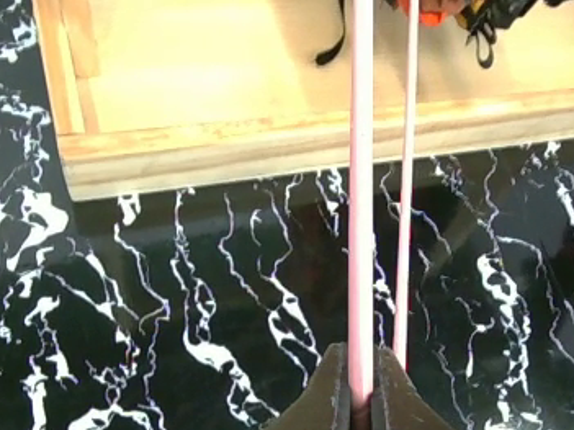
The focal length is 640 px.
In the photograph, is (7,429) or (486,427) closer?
(7,429)

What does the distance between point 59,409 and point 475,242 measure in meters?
0.31

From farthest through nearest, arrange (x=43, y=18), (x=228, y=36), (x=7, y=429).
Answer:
(x=228, y=36), (x=43, y=18), (x=7, y=429)

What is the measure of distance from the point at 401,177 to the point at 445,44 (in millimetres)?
151

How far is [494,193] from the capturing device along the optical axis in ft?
1.66

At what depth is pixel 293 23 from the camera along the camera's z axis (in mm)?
548

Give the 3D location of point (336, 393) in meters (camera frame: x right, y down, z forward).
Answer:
(0.008, 0.030, 0.107)

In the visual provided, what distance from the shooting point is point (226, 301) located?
16.71 inches

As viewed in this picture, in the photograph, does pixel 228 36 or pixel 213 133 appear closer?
pixel 213 133

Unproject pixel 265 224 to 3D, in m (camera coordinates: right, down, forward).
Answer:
(-0.014, 0.008, 0.457)

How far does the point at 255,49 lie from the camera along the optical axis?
52.7 centimetres

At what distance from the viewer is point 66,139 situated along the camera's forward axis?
0.40m

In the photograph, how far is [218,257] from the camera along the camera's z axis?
0.44m

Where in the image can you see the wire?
(360, 125)

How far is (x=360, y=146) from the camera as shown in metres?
0.13

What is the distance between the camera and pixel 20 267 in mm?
414

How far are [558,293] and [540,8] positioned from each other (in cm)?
30.5

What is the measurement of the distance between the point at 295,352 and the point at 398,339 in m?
0.07
